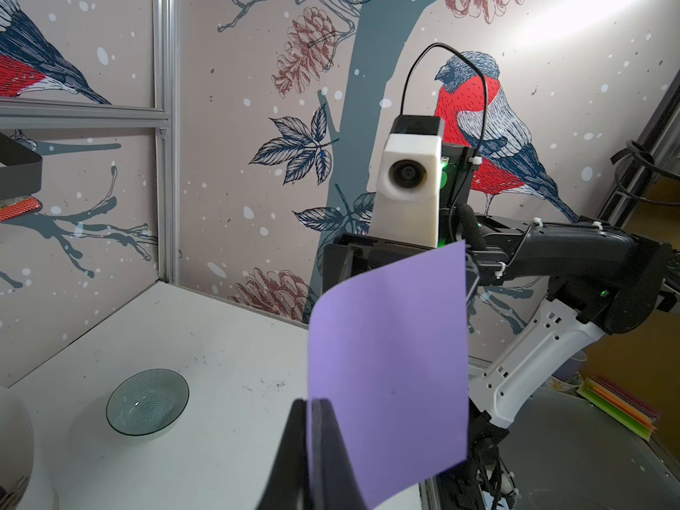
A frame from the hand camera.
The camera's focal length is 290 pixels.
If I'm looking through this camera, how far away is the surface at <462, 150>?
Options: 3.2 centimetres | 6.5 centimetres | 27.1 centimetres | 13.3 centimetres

27.1 centimetres

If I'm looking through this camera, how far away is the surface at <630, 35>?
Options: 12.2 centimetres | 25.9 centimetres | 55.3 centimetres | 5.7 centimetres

55.3 centimetres

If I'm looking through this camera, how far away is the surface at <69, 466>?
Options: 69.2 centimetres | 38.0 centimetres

38.0 centimetres

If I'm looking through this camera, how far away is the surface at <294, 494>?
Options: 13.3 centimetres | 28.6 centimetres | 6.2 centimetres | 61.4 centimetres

6.2 centimetres

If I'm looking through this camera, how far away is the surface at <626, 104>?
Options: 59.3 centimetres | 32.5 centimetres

59.3 centimetres

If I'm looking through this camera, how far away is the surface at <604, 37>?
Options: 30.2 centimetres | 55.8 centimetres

55.8 centimetres

